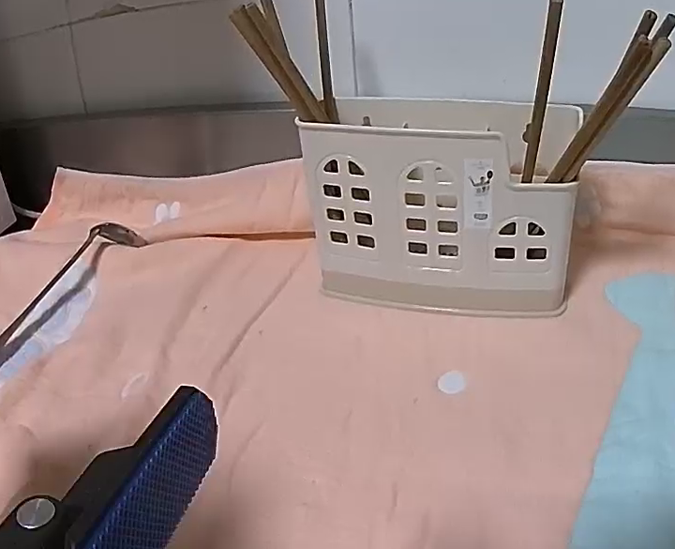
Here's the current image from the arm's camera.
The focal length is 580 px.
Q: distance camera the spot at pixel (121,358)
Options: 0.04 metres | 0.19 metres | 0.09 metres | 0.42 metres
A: 0.42 metres
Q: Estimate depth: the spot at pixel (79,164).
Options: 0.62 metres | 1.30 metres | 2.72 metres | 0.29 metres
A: 0.62 metres
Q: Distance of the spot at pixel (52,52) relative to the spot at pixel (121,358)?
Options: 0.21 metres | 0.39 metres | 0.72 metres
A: 0.39 metres
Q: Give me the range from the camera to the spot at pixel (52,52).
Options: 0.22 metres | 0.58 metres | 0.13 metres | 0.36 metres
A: 0.58 metres
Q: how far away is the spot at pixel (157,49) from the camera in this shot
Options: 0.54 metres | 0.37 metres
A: 0.54 metres
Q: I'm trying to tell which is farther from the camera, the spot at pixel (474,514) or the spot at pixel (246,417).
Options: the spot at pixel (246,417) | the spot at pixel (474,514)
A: the spot at pixel (246,417)
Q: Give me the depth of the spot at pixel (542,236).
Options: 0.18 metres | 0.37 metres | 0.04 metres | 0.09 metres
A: 0.37 metres
